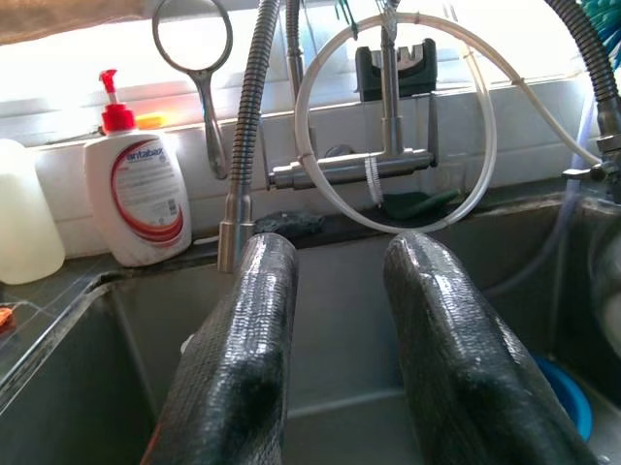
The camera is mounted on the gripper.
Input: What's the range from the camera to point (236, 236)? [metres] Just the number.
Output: 0.250
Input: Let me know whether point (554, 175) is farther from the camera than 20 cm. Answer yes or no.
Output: yes
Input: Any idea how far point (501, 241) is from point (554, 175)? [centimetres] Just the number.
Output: 13.6
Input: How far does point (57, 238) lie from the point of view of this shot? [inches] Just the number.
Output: 17.0
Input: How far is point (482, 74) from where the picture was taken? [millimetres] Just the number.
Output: 443
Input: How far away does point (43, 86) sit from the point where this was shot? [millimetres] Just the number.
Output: 476
